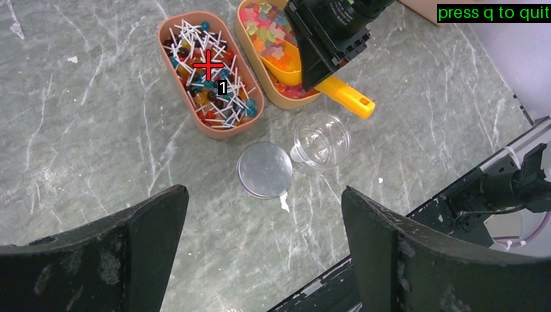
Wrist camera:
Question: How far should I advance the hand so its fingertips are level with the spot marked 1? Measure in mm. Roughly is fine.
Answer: about 293 millimetres

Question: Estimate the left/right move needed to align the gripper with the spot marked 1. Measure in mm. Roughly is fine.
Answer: left by 97 millimetres

